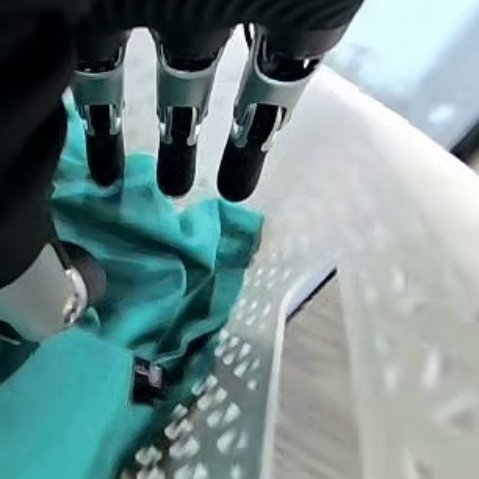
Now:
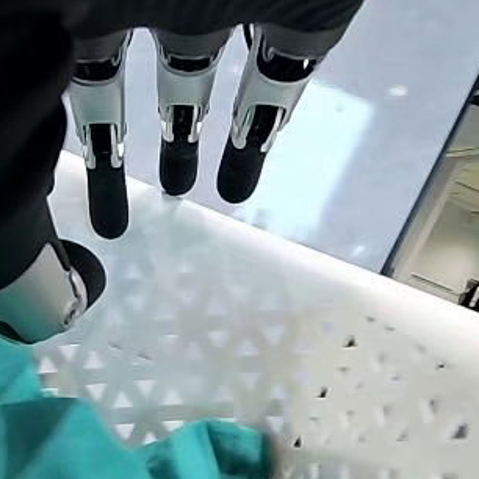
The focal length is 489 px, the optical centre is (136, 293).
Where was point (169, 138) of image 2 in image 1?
on the gripper
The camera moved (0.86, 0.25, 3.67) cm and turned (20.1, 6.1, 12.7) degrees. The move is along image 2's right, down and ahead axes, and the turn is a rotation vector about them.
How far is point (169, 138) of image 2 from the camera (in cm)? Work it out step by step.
Same point in image 1: it moves with the camera, so can't triangulate
Depth ≈ 17.3 cm
